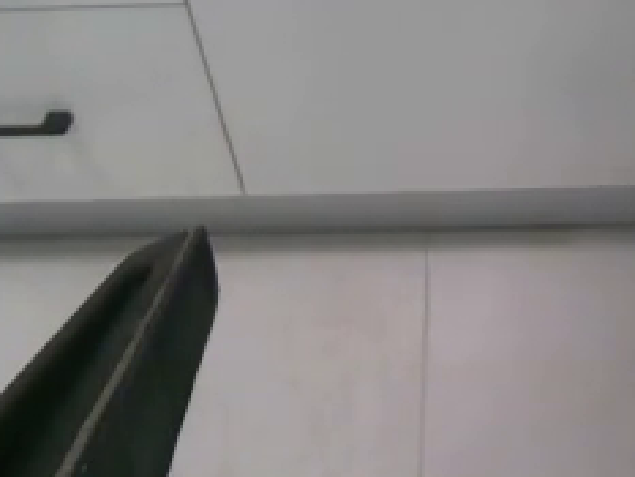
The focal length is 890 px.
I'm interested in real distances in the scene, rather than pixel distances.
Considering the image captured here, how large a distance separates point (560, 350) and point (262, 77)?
37.7 cm

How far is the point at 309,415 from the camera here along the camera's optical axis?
83.8 centimetres

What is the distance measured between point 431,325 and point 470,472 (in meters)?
0.169

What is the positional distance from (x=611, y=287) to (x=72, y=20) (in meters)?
0.557

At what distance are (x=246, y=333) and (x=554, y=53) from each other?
1.335 ft

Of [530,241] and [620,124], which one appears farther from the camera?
[530,241]

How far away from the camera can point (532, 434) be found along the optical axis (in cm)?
78.9

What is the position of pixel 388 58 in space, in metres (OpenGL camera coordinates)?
(0.061, 0.151, -0.767)

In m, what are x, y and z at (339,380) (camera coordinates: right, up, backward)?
(0.022, -0.137, -0.860)

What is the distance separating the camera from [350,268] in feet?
3.126

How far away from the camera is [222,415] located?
85.2 centimetres

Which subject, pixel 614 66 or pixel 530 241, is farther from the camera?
pixel 530 241

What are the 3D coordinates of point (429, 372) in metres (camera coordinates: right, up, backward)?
(0.108, -0.130, -0.853)

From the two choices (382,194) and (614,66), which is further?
(382,194)

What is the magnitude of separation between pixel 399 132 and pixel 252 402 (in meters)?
0.288

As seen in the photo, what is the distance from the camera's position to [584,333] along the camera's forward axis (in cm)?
85.7

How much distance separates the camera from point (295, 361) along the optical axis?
0.882 meters

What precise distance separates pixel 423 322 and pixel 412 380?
6.9cm

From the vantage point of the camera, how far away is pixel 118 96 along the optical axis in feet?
2.711

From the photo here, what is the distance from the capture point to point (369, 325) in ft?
2.949

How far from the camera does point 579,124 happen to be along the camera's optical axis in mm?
799
